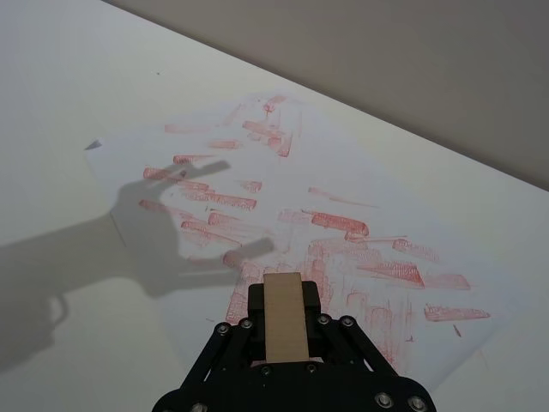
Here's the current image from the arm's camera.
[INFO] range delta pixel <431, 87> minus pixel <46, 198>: 0.069 m
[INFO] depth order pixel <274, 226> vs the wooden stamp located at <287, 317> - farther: pixel <274, 226>
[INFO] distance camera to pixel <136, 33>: 0.428 m
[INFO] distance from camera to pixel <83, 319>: 0.190 m
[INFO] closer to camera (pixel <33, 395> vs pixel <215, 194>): pixel <33, 395>
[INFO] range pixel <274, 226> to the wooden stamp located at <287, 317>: 0.106 m
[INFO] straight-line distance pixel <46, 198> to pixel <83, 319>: 0.106 m
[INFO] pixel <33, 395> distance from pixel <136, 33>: 0.414 m
